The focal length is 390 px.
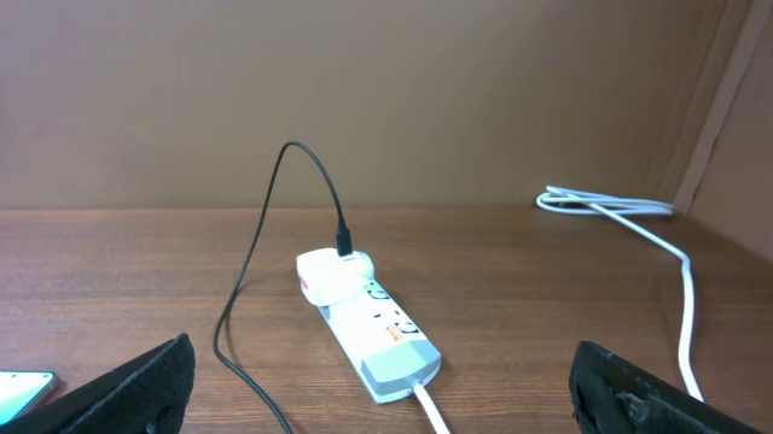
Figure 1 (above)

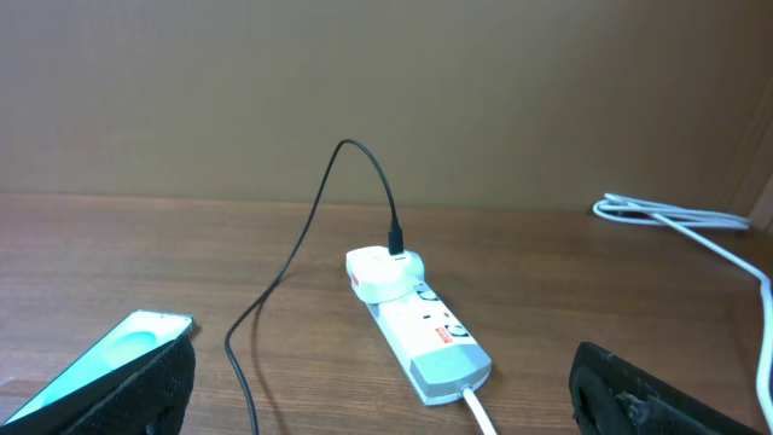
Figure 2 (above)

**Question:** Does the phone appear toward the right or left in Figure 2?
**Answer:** left

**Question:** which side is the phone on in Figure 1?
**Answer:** left

